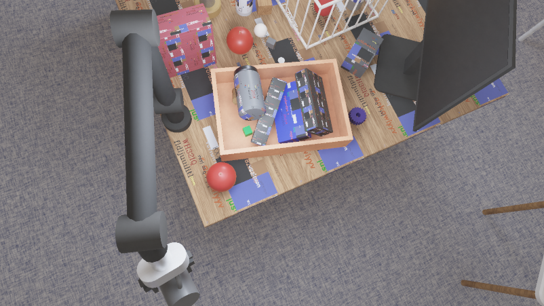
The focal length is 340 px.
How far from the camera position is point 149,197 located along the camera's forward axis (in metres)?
0.572

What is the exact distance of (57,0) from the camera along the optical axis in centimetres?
182.3

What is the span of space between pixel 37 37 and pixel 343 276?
75.89 inches

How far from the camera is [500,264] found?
1.678 m

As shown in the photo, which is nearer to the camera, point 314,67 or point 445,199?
point 314,67

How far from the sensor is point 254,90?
36.56 inches

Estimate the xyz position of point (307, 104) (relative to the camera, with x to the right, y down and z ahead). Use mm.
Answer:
(100, -137, 955)

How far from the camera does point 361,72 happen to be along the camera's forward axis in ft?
3.555

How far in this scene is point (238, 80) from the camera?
0.949 meters

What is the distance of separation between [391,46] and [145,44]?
2.785 feet

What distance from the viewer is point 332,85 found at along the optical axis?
3.516 ft

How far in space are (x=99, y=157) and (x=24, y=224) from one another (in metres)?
0.419

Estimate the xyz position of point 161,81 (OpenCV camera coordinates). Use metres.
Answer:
(-0.242, -0.158, 0.753)

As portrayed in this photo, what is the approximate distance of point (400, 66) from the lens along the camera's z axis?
113.1 centimetres

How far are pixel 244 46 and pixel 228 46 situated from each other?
0.051 metres

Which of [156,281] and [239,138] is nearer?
[156,281]

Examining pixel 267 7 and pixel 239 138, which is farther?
pixel 267 7
